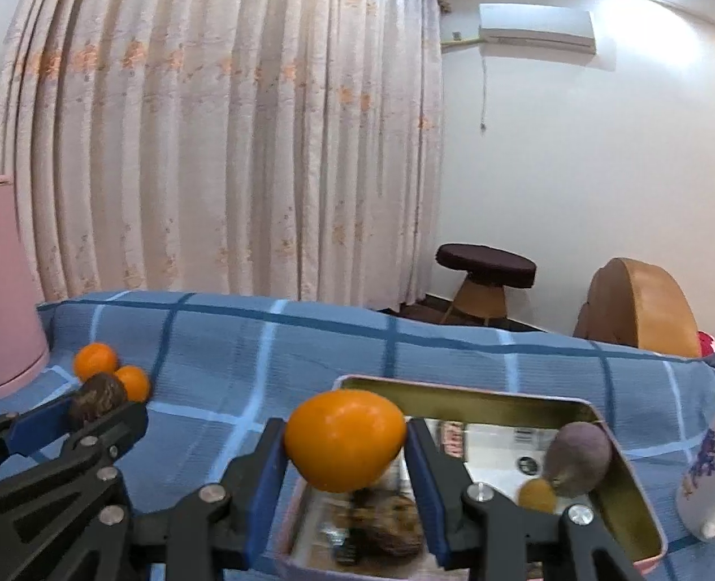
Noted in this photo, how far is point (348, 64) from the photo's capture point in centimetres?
144.7

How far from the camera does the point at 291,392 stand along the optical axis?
10.51 inches

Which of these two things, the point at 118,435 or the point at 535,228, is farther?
the point at 535,228

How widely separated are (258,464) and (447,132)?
2664 mm

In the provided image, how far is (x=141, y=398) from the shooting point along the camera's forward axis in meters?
0.24

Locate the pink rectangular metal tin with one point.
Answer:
[631, 490]

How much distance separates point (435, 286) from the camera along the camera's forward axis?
265.6 centimetres

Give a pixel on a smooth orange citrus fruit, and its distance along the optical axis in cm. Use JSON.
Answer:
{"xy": [346, 440], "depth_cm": 9.5}

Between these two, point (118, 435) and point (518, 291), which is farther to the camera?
point (518, 291)

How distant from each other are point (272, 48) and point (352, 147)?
0.65 metres

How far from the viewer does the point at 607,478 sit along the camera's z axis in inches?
6.40

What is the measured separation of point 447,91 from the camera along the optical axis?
2.23 meters

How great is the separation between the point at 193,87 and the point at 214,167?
322 mm

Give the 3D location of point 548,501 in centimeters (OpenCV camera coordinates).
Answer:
(11.8, 12.0, 15.6)

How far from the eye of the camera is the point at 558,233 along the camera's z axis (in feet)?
6.83

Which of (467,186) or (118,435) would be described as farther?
(467,186)

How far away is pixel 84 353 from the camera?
254 mm

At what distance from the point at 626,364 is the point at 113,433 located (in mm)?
401

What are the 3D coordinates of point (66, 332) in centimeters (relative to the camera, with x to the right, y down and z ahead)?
(-35.0, 3.6, 30.7)
